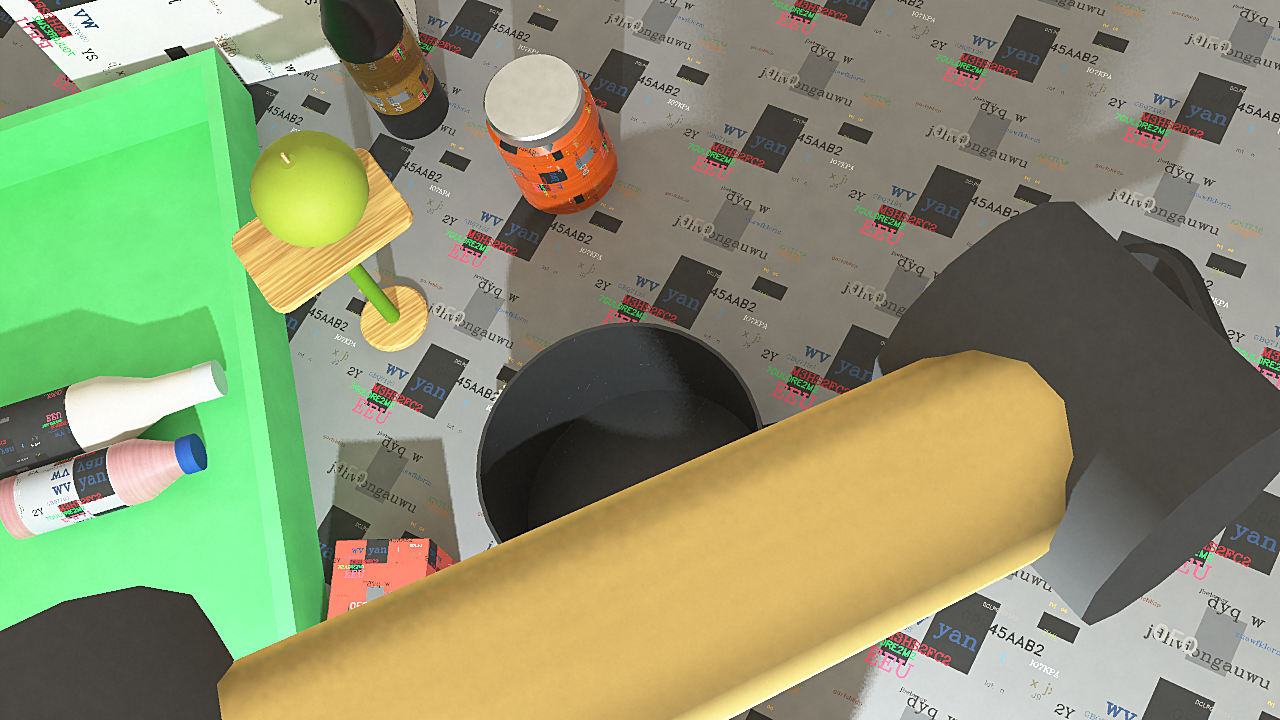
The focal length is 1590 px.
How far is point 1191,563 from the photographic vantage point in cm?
108.0

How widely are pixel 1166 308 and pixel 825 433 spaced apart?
132 mm

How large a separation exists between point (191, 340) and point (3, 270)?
8.11 inches

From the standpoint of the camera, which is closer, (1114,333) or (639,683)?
(639,683)

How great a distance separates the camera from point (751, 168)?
127.4 cm

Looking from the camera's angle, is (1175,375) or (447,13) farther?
(447,13)

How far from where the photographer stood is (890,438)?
1.685 feet

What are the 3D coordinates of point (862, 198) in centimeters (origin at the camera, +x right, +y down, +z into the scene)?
(17.4, -12.7, 124.3)

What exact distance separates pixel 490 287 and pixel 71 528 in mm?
386

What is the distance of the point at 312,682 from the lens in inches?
17.47

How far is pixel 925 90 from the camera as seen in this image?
1.270 metres

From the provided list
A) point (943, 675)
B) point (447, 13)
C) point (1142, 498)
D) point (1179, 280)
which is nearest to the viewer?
point (1142, 498)

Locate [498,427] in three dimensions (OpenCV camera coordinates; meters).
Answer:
(-0.100, 0.048, 1.118)

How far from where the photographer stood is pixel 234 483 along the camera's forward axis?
4.113ft

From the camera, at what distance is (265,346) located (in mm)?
1237

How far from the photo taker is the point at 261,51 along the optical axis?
1.374m

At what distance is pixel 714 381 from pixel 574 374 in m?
0.103

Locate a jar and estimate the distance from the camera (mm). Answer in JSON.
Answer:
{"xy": [550, 133], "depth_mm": 1187}
